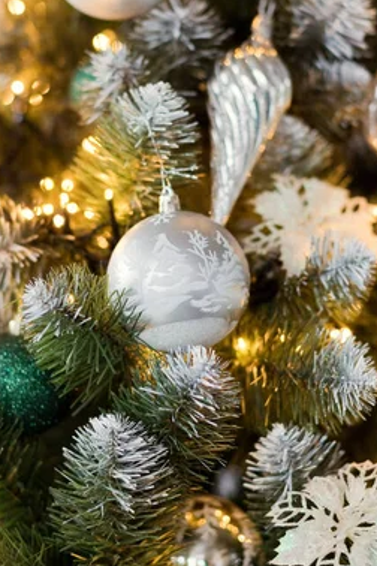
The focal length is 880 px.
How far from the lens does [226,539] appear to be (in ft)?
1.87

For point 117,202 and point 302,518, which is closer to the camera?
point 302,518

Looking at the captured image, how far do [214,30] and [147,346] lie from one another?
0.28 metres

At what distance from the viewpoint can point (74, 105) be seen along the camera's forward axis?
70 centimetres

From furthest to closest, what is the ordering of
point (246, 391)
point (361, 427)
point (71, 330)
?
point (361, 427) → point (246, 391) → point (71, 330)

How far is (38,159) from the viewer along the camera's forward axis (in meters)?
0.78

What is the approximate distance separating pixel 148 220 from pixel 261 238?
135 mm

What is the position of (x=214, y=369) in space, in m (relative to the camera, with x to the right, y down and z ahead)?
(0.01, 0.05, 0.49)

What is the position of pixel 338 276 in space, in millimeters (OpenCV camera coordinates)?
(98, -4, 573)

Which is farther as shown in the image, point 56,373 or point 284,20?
point 284,20

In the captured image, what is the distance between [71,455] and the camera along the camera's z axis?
0.49 m

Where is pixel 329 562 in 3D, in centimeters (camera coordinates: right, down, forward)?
(8, 15, 49)

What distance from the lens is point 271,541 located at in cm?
59

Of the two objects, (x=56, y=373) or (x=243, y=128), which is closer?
(x=56, y=373)

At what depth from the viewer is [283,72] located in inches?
25.3

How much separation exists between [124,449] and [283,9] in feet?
1.30

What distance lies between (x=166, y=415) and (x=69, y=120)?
38 cm

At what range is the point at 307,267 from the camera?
0.59 m

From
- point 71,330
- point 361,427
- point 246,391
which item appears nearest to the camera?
point 71,330

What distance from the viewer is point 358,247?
572mm

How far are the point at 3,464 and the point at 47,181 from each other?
23 centimetres

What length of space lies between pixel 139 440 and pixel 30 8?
1.46 ft

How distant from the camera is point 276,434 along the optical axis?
21.0 inches
